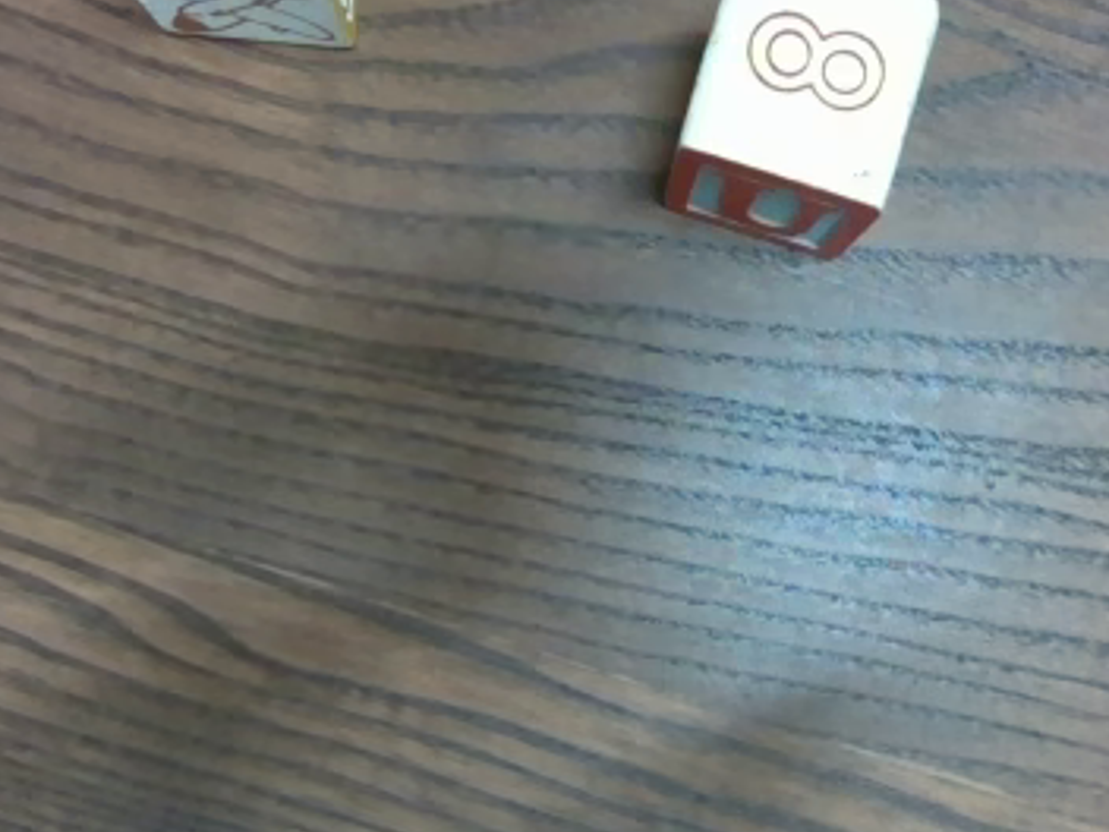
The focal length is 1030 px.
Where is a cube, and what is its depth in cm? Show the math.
Position in the image: (814, 64)
Edge pixels: (699, 72), (904, 134)
Apparent size = √((904 - 699)² + (134 - 72)²) = 214 px
True size ≈ 3.0 cm
Depth = focal length × true size / apparent size = 1030 × 3.0 / 214 = 14.4 cm
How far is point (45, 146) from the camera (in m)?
0.165
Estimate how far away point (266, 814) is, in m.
0.170
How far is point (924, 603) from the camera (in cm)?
17.5
